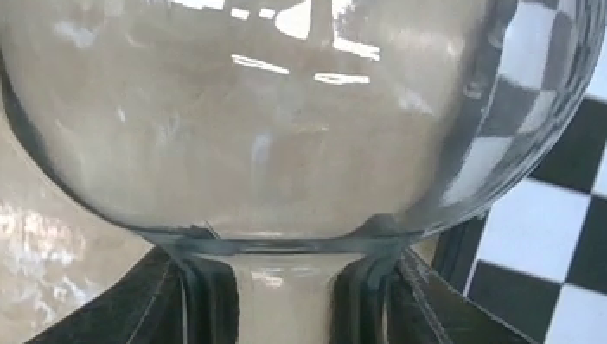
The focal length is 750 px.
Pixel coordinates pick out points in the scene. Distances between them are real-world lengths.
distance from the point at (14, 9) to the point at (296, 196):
0.052 m.
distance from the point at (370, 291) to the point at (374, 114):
0.028 m.
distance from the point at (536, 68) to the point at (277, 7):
0.044 m.
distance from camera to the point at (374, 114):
0.119 m.
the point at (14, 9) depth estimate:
0.113 m.
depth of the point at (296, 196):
0.118 m.
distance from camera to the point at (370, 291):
0.114 m.
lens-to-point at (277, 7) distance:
0.115 m.
